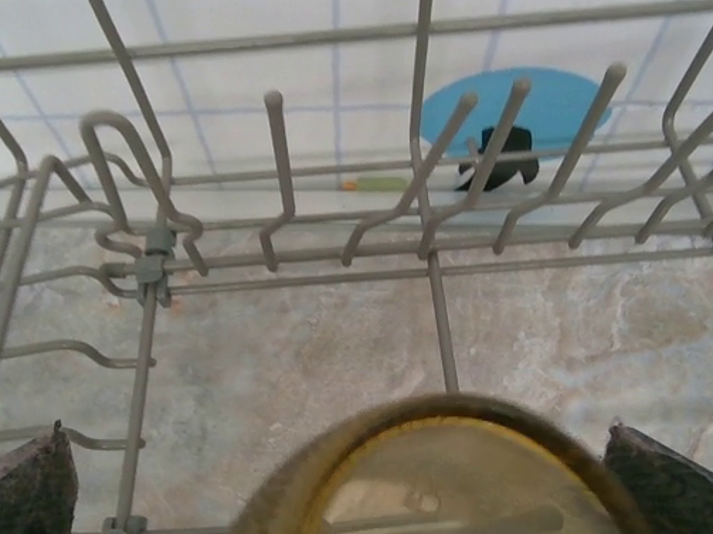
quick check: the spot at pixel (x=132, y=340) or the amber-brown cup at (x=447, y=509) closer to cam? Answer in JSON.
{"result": "amber-brown cup at (x=447, y=509)"}
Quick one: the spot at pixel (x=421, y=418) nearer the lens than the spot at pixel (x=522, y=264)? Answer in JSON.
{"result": true}
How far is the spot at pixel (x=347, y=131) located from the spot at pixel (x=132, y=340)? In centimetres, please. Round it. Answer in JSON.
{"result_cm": 14}
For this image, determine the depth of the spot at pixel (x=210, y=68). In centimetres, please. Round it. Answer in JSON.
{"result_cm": 25}
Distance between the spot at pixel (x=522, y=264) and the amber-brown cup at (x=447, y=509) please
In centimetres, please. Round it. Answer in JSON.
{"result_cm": 18}
